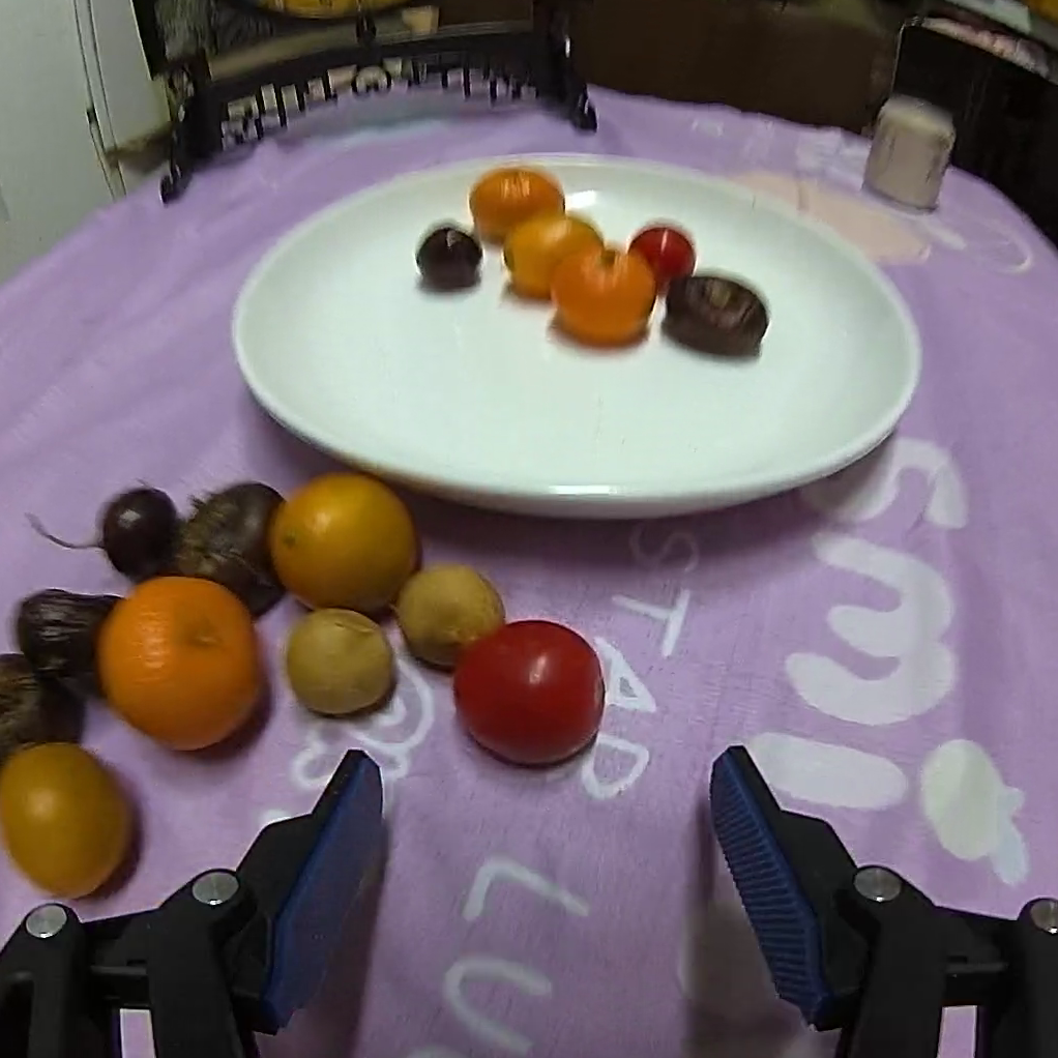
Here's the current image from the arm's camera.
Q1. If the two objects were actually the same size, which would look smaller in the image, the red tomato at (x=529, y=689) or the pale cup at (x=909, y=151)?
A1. The pale cup

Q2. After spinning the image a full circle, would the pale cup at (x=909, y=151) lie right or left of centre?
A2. Right

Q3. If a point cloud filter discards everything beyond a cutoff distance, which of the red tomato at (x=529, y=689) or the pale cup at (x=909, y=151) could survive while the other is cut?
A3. The red tomato

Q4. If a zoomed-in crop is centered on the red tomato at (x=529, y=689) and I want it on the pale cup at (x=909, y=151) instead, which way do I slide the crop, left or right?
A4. Right

